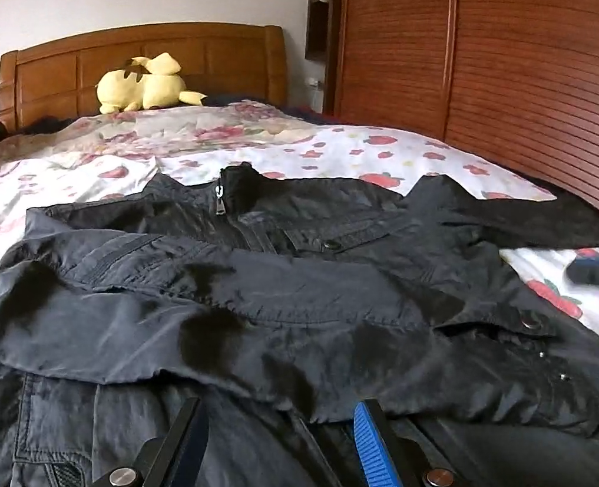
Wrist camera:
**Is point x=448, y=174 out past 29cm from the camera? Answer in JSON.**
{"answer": true}

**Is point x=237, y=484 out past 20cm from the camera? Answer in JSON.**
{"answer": false}

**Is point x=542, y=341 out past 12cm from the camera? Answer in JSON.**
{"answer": true}

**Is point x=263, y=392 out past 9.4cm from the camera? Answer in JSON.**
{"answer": true}

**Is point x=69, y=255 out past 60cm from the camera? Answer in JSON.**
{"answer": false}

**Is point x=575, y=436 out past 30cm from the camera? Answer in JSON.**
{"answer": false}

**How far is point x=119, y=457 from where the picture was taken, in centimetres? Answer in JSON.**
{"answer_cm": 13.6}

